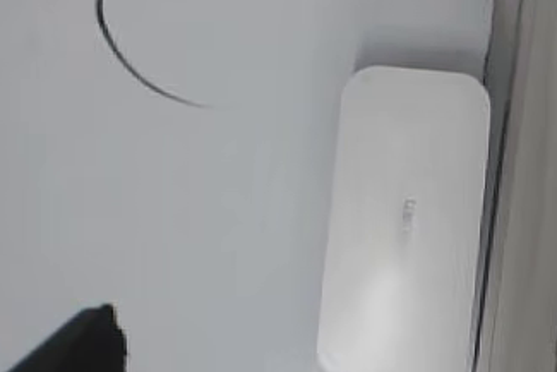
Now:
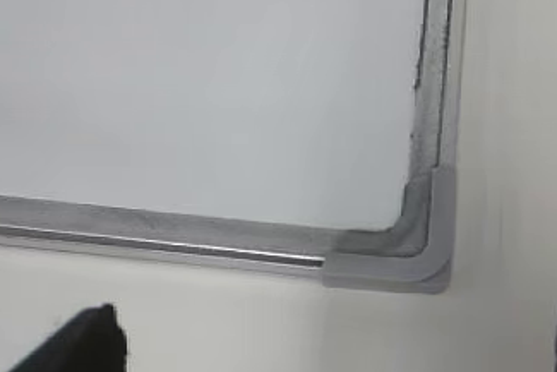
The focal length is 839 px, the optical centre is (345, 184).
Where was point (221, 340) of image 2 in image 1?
out of view
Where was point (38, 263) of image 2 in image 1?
out of view
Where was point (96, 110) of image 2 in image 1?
out of view
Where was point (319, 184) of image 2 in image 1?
out of view
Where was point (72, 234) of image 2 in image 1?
out of view
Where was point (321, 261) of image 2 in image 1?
out of view
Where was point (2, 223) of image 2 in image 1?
out of view
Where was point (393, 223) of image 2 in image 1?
out of view
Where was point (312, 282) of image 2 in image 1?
out of view
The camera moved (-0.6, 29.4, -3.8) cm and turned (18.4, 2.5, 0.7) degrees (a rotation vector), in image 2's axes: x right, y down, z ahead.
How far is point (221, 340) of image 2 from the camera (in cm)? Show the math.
Match in image 1: out of view, so can't triangulate
Depth by eye ≈ 30.5 cm
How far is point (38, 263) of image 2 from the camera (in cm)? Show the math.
Match in image 1: out of view, so can't triangulate
Depth by eye ≈ 31.8 cm
